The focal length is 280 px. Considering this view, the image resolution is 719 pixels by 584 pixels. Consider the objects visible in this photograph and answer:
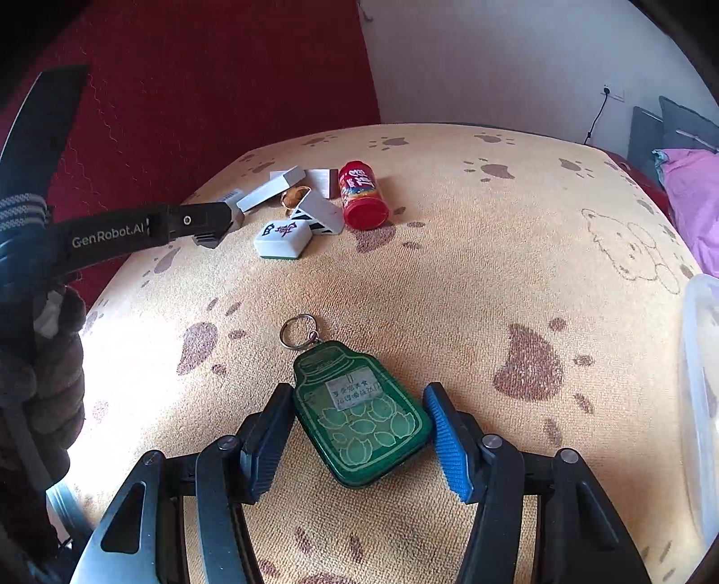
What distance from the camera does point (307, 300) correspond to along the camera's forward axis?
176 mm

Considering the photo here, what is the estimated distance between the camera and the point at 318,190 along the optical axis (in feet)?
0.823

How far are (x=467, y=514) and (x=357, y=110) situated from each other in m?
1.423

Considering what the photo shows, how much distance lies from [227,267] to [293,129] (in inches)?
27.57

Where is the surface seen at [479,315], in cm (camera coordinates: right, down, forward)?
(6.6, -0.1, 14.5)

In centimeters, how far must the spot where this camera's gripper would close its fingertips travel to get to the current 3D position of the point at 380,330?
3.8

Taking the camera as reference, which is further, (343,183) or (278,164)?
(278,164)

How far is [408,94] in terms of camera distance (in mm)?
1176

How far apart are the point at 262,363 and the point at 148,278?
0.752ft

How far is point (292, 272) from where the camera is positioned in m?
0.197

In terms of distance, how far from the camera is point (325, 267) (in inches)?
7.58

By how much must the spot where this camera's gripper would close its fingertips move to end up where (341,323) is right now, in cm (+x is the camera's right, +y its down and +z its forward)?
(-1.2, -3.3, 3.0)

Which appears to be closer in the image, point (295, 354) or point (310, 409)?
point (310, 409)

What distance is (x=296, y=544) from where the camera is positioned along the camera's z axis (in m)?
0.089

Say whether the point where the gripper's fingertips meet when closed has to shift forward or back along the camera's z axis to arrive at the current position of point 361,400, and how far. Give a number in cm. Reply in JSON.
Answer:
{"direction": "back", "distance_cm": 2.3}

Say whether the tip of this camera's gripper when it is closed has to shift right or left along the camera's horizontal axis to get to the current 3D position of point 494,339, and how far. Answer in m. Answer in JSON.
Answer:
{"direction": "right", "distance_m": 0.070}

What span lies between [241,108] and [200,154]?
186 millimetres

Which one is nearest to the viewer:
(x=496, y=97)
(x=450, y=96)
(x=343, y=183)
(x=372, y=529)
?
(x=372, y=529)

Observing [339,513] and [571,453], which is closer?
[571,453]

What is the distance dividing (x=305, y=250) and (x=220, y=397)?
12.6 cm

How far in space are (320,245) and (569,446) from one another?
21.0 cm

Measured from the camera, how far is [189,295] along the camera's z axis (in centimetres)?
21.0

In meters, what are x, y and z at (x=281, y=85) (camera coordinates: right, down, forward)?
(-0.232, -0.682, 0.576)

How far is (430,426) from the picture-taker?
0.322 feet

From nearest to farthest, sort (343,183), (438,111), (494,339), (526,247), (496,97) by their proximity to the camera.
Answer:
(494,339), (526,247), (343,183), (496,97), (438,111)

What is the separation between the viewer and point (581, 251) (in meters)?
0.160

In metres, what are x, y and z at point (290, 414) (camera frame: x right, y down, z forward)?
(-0.028, 0.039, 0.105)
